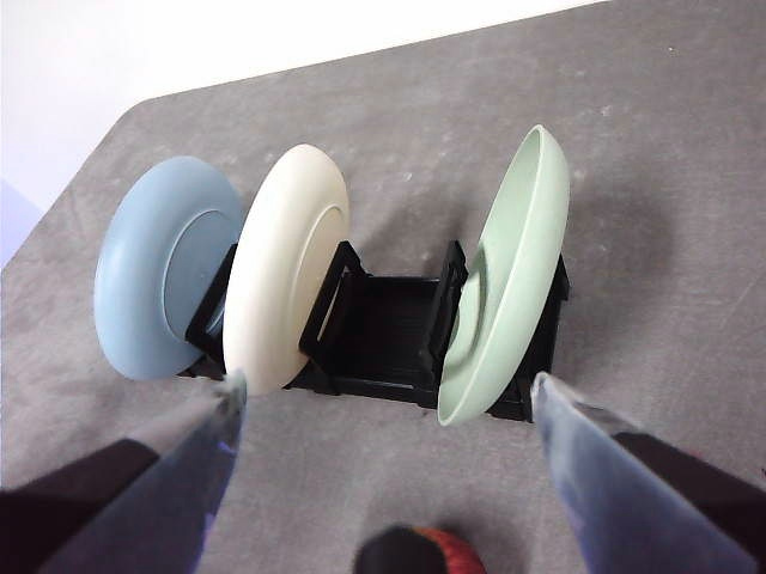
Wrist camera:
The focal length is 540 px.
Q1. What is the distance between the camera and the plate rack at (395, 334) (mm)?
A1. ~472 millimetres

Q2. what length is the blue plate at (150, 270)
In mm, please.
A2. ~190 millimetres

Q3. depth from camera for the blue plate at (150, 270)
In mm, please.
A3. ~418 millimetres

